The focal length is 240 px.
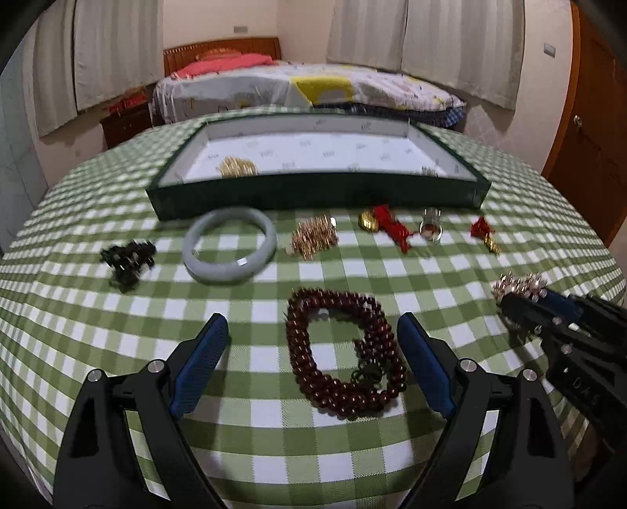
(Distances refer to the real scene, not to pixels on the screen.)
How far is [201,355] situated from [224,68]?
2.224 metres

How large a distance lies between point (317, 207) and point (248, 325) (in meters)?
0.114

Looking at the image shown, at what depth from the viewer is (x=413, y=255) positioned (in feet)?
0.546

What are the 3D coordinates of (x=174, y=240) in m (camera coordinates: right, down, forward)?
(-0.110, -0.010, 0.169)

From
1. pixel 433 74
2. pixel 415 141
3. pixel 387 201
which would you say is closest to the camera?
pixel 387 201

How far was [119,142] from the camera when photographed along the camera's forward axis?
1362 millimetres

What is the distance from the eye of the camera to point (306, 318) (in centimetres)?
12.5

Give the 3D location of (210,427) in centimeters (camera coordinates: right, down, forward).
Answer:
(-4.8, 8.1, 8.3)

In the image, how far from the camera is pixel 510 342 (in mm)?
112

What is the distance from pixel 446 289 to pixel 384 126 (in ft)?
0.993

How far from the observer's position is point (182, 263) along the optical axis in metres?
0.153

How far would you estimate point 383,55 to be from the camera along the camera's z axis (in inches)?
52.49

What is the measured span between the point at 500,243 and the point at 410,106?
95.1 centimetres

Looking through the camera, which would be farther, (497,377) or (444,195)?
(444,195)

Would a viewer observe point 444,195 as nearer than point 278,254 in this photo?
No

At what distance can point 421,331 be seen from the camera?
0.302 ft

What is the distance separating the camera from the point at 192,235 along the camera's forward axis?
6.36 inches
